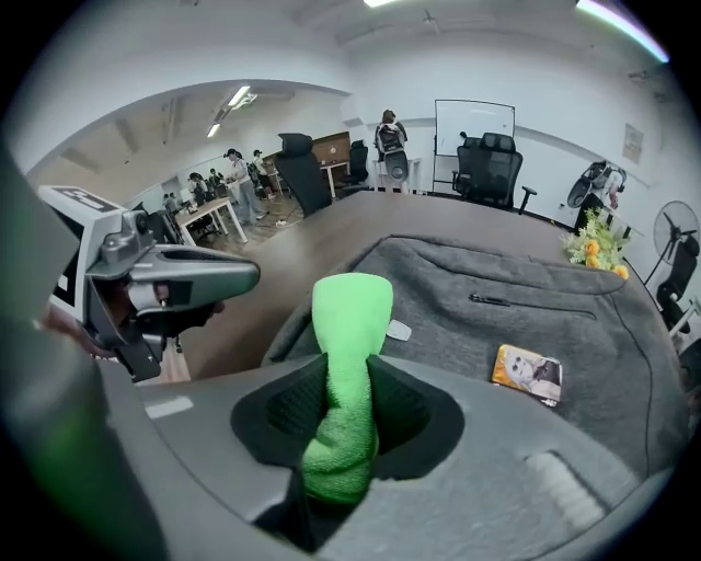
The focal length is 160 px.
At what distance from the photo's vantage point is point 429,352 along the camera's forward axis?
0.13 meters

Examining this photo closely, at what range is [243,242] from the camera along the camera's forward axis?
2.36 m

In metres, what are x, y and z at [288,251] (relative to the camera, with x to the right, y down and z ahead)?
(-0.144, -0.053, 0.363)

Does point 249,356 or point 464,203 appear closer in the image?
point 249,356

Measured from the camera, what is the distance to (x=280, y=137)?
0.83 metres

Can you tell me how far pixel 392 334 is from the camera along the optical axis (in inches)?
5.87

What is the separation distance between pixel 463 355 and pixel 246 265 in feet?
0.68

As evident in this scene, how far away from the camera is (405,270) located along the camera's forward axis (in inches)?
7.33

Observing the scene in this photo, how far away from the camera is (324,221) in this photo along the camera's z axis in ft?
1.55

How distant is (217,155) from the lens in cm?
374.7

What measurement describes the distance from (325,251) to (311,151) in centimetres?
126.2

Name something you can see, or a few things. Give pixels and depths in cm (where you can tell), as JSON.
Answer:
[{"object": "cloth", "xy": [352, 319], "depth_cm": 10.7}, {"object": "backpack", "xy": [527, 312]}]

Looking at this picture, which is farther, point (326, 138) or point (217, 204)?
point (326, 138)

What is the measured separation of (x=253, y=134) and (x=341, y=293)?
6.38 m

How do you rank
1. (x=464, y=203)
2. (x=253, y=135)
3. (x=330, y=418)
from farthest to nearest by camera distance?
(x=253, y=135), (x=464, y=203), (x=330, y=418)

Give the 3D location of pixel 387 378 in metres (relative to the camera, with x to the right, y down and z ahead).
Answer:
(0.018, 0.054, 0.077)

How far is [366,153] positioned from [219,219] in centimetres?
314.6

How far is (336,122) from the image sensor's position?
2.76m
